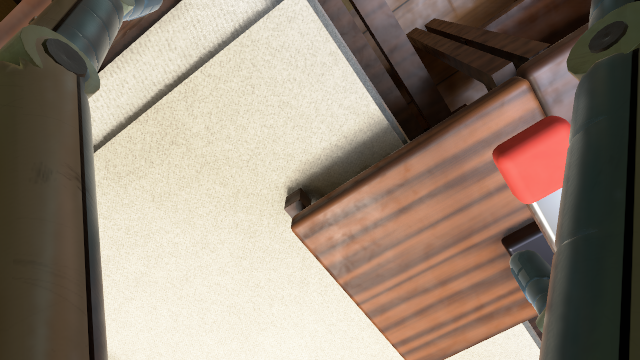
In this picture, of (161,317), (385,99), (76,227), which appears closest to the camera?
(76,227)

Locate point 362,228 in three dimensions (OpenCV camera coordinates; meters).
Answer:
(0.073, 0.083, 0.689)

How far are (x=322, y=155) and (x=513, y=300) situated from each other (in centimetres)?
44.9

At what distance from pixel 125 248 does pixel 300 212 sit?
405 millimetres

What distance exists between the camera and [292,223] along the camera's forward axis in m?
0.698

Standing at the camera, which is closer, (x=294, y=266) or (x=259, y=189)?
(x=259, y=189)

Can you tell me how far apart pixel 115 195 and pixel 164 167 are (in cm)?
12.2

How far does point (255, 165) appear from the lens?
766 mm

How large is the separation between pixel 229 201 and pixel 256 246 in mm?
116

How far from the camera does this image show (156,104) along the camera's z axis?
71.6 cm

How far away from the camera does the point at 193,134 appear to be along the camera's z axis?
740mm

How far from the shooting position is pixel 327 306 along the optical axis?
35.92 inches

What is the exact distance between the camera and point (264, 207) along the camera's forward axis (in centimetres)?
80.5

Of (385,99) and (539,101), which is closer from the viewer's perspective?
(539,101)

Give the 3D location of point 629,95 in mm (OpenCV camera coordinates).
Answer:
(40, -11, 53)

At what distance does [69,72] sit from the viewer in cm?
6.5

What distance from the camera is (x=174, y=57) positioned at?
0.711 meters

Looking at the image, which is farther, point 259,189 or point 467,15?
point 467,15

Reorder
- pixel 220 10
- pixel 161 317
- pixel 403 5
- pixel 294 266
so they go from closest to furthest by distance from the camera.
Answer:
pixel 220 10
pixel 294 266
pixel 161 317
pixel 403 5

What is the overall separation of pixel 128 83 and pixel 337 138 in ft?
1.285

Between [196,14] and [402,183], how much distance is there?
0.447 m

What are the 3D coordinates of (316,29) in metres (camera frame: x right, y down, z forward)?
(-0.006, -0.248, 0.664)

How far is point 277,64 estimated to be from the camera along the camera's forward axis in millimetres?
688
